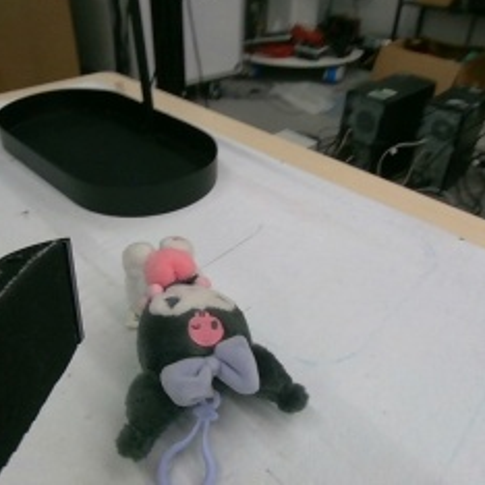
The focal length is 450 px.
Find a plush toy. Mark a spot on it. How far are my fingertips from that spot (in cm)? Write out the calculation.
Where the fingertips would meet: at (279, 270), depth ≈ 11.2 cm
Plush toy: at (204, 361), depth ≈ 22.0 cm
Ahead = object depth - fingertip depth = 22.0 - 11.2 = 10.8 cm
Right of the fingertips ≈ -2.8 cm
Down from the fingertips ≈ 5.3 cm
Distance = sqrt(ahead^2 + right^2 + down^2) = sqrt(10.8^2 + (-2.8)^2 + 5.3^2) = 12.4 cm
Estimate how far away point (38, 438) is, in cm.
23.0
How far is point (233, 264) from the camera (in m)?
0.348
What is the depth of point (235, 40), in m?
2.423
